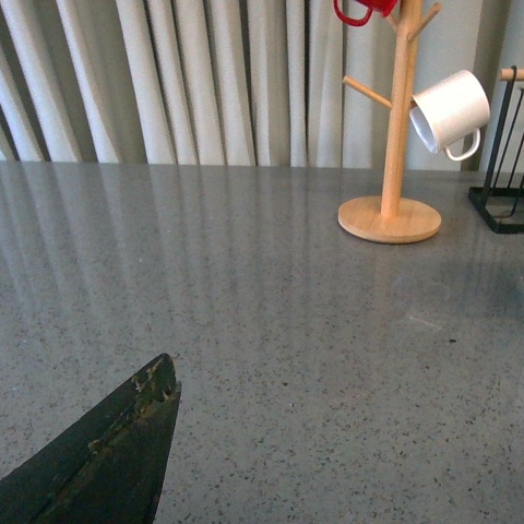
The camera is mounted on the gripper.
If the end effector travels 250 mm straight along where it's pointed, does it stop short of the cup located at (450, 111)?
Yes.

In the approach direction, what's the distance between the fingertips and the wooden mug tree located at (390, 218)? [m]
0.414 m.

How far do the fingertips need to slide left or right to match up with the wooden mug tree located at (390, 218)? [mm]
88 mm to the right.

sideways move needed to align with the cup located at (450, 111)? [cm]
13.9 cm to the right.

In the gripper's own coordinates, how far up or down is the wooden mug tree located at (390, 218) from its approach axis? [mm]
144 mm down.

